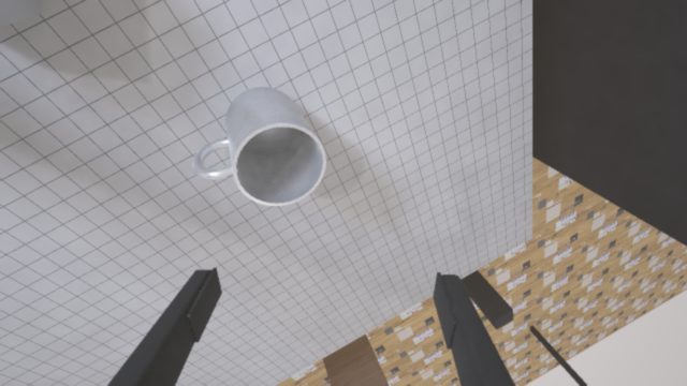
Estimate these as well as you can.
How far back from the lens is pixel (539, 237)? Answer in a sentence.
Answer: The depth at pixel (539, 237) is 2064 mm.
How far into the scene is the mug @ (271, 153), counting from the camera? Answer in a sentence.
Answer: From where the picture was taken, the mug @ (271, 153) is about 403 mm away.
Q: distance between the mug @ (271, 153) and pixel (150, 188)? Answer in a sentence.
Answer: The distance of the mug @ (271, 153) from pixel (150, 188) is about 140 mm.
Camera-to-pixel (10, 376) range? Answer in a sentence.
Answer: Along the camera's viewing axis, pixel (10, 376) is 456 mm out.
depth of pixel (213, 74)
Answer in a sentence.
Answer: The range from the camera to pixel (213, 74) is 339 mm.
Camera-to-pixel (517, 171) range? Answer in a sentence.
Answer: The distance from the camera to pixel (517, 171) is 581 mm.
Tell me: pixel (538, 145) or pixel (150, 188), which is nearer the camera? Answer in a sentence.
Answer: From the camera's viewpoint, the closer of pixel (538, 145) and pixel (150, 188) is pixel (150, 188).
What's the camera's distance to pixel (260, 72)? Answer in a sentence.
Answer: The distance from the camera to pixel (260, 72) is 353 mm.
